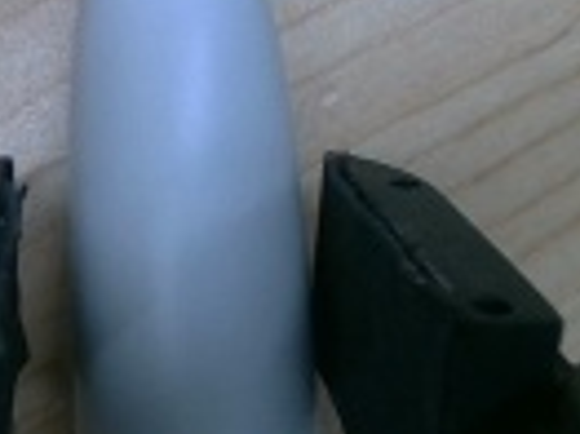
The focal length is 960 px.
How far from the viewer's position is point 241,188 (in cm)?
9.4

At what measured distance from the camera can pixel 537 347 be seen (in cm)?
7.3

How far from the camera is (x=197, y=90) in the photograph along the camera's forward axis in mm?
93

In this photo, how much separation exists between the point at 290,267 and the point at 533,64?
5.1cm

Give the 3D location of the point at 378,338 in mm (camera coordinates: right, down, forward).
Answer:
(7, 10, 83)

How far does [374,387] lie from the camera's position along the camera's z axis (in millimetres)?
84

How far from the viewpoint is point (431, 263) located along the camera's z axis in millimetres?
77

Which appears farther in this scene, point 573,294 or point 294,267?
point 573,294

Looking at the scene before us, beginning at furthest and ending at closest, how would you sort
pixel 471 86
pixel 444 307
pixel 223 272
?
pixel 471 86, pixel 223 272, pixel 444 307

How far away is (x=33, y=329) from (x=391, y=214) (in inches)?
1.86

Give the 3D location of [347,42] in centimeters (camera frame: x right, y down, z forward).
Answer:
(0.6, -2.1, 11.8)

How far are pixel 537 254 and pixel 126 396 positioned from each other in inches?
2.13

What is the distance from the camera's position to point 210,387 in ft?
0.305

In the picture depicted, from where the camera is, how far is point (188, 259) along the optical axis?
0.093m

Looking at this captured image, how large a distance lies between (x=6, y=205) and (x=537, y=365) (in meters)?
0.046

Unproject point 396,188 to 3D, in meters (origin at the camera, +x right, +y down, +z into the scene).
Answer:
(0.009, -0.003, 0.088)

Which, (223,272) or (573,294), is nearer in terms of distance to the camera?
(223,272)

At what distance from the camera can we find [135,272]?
3.66 inches

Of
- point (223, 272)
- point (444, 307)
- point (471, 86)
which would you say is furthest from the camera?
point (471, 86)

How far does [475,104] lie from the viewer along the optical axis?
0.120 meters

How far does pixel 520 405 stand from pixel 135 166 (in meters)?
0.040
